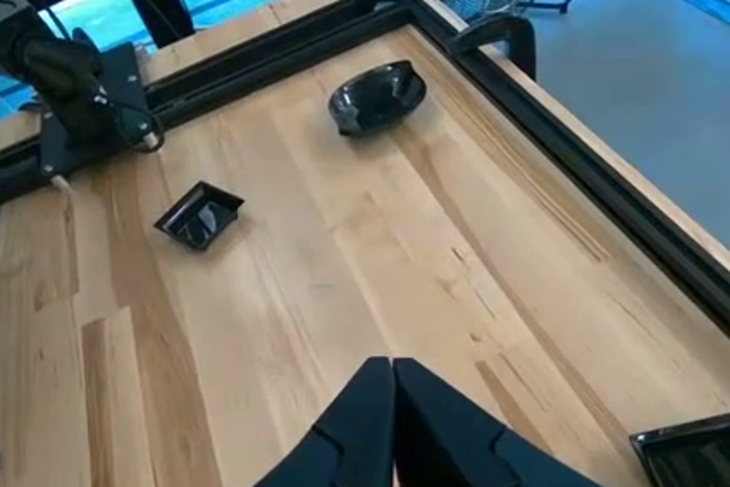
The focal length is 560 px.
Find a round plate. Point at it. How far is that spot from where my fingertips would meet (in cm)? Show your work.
Where the fingertips would meet: pixel (397, 378), depth ≈ 10.9 cm
Round plate: pixel (376, 98), depth ≈ 51.4 cm
Ahead = object depth - fingertip depth = 51.4 - 10.9 = 40.5 cm
Right of the fingertips ≈ 2.0 cm
Down from the fingertips ≈ -18.9 cm
Total distance = √(ahead² + right² + down²) = √(40.5² + 2.0² + (-18.9)²) = 44.7 cm
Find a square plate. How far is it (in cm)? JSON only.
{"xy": [200, 217], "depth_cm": 49.6}
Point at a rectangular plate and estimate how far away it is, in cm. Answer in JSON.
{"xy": [706, 455], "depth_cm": 29.1}
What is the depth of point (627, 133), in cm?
162.7
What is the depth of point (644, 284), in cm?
36.4
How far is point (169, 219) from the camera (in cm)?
49.8
